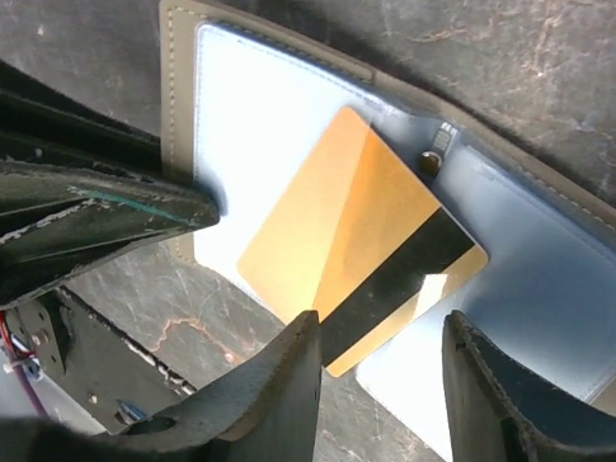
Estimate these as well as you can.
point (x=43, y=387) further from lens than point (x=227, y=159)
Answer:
yes
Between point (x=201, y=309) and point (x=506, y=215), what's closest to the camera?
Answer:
Point (x=506, y=215) is nearer.
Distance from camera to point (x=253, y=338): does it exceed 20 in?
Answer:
no
